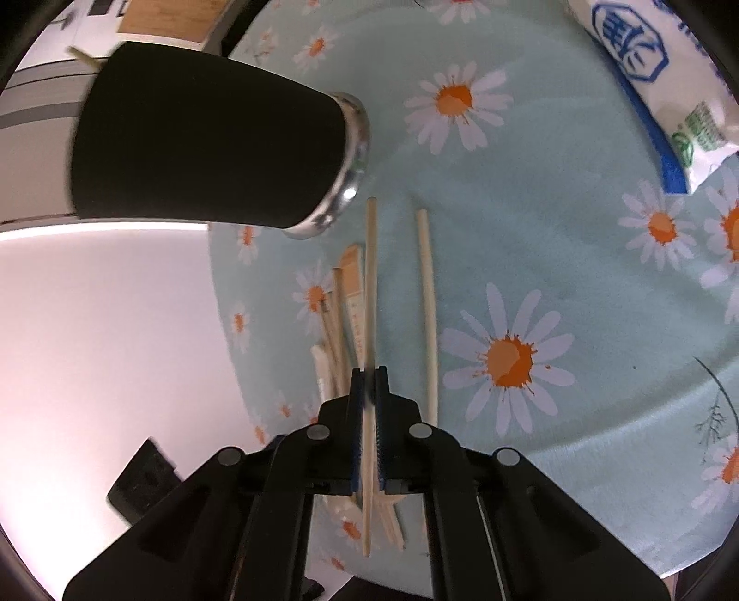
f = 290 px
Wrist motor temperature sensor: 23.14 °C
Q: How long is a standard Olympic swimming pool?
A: A standard Olympic swimming pool is 50 metres long.
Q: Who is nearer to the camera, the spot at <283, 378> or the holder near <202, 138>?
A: the holder near <202, 138>
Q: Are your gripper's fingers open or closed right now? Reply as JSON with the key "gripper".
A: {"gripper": "closed"}
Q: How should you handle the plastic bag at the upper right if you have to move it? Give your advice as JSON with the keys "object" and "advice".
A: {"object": "plastic bag", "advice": "Grip it gently and lift slowly, so the soft packaging does not tear or spill anything inside."}
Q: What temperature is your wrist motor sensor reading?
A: My wrist motor sensor reads 23.14 °C.
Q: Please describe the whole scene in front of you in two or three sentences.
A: I'm looking at a table covered with a light blue cloth printed with white and orange daisies. Several thin wooden sticks are near my black gripper, and a black cylinder with a shiny silver rim is at the upper left. A white and blue plastic bag with printing on it is at the upper right.
